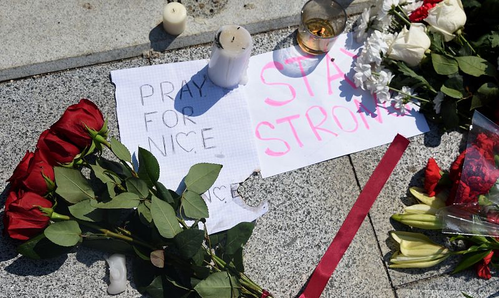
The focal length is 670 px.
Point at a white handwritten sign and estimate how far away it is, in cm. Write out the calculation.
Pixel: (317, 108)
Opposite edges: (249, 100), (426, 123)
Apparent size = √((426 - 249)² + (123 - 100)²) = 178 px
Real size ≈ 29.2 cm
Distance = focal length × real size / apparent size = 670 × 29.2 / 178 = 109.9 cm
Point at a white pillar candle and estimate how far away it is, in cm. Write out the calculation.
Pixel: (230, 56)
Opposite edges: (224, 87), (236, 25)
Apparent size = √((236 - 224)² + (87 - 25)²) = 63 px
Real size ≈ 9.4 cm
Distance = focal length × real size / apparent size = 670 × 9.4 / 63 = 100.0 cm
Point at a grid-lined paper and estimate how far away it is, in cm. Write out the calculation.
Pixel: (189, 131)
Opposite edges: (136, 68), (261, 214)
Apparent size = √((261 - 136)² + (214 - 68)²) = 192 px
Real size ≈ 30.1 cm
Distance = focal length × real size / apparent size = 670 × 30.1 / 192 = 105.0 cm
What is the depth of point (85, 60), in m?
1.067
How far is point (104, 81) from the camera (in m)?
1.062
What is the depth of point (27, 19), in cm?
107.4
